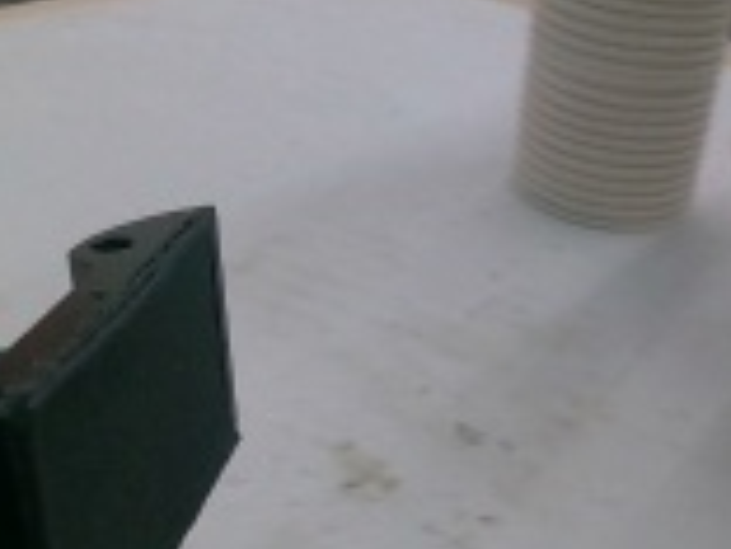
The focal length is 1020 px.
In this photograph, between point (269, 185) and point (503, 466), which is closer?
point (503, 466)

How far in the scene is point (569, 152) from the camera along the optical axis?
358 millimetres

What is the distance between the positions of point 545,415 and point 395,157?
16.7 centimetres

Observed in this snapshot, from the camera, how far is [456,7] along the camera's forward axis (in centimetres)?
60.9

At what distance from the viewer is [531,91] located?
1.205 feet

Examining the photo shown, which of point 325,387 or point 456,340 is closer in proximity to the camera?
point 325,387

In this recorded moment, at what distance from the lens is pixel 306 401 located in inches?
10.57

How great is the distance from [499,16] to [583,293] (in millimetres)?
325

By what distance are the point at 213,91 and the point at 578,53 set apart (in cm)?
18.0

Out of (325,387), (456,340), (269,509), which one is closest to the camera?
(269,509)

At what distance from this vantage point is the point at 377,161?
403 millimetres

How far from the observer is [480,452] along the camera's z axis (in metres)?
0.254

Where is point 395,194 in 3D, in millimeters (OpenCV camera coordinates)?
(13, -30, 379)

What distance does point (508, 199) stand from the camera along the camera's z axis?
1.255 feet

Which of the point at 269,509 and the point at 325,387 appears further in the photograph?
the point at 325,387

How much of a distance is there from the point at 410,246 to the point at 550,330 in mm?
63

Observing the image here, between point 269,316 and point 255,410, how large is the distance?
45mm

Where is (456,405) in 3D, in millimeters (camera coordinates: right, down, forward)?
(25, 35, 270)

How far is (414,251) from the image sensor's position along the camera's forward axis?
0.342 metres

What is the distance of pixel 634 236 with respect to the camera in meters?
0.361

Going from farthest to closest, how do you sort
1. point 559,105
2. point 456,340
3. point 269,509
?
point 559,105 → point 456,340 → point 269,509

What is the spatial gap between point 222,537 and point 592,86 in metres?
0.200

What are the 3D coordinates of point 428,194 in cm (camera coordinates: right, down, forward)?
(2.5, -3.0, 38.1)
